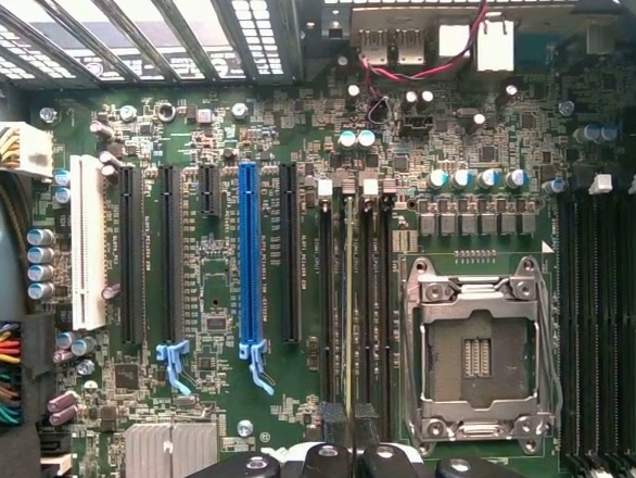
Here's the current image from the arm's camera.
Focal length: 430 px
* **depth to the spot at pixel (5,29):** 17.1 cm
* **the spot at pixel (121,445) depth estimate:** 22.2 cm
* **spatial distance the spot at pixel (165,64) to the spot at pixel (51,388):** 17.3 cm
